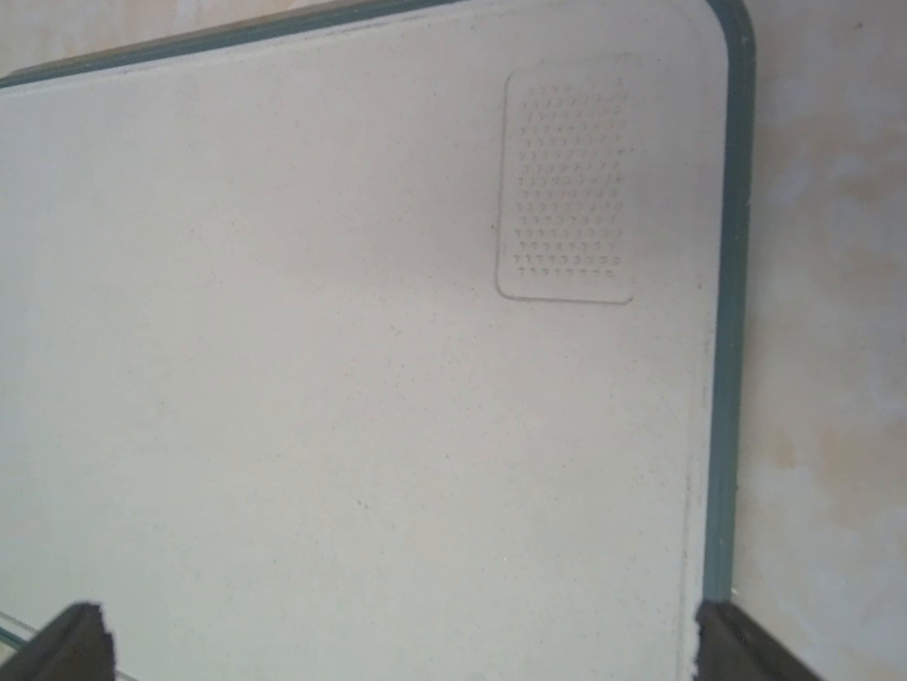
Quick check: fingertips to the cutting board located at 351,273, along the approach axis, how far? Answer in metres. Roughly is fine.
About 0.14 m.
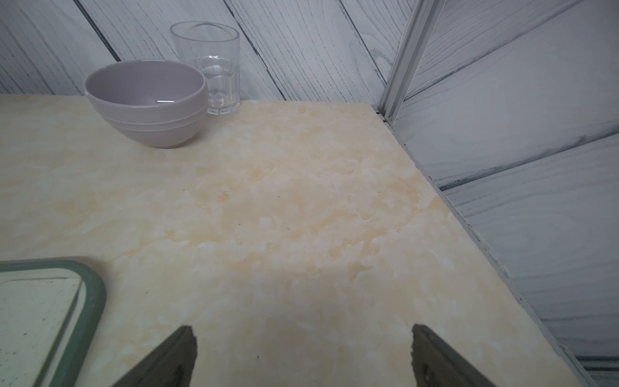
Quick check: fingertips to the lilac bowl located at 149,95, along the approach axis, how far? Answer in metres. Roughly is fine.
About 0.27 m.
